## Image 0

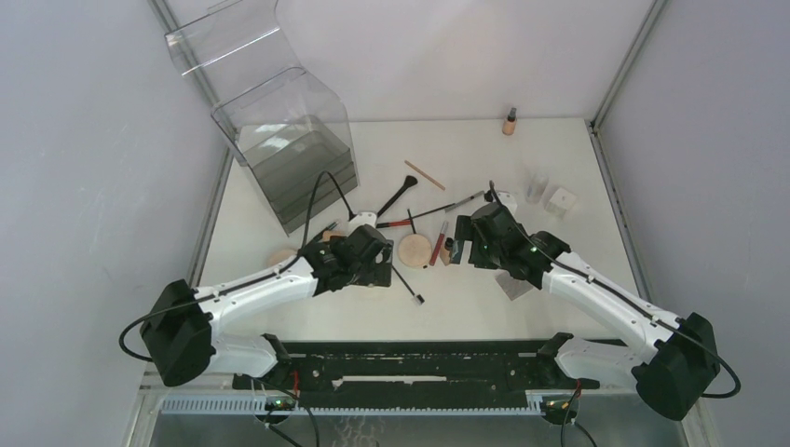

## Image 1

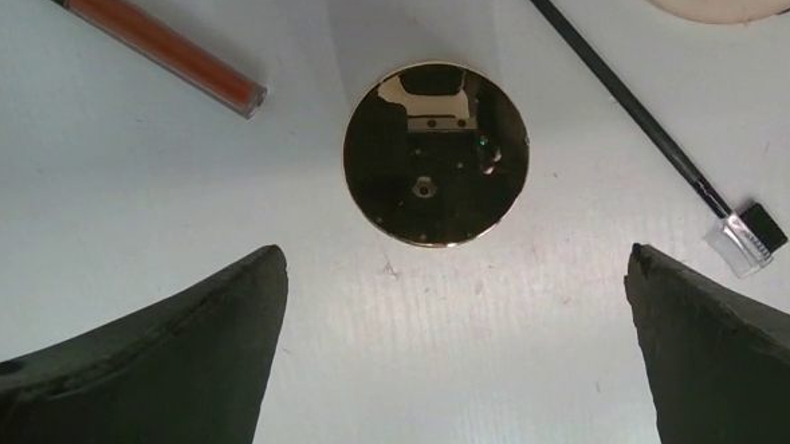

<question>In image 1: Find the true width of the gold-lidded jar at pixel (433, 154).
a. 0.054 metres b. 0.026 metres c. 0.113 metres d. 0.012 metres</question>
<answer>a</answer>
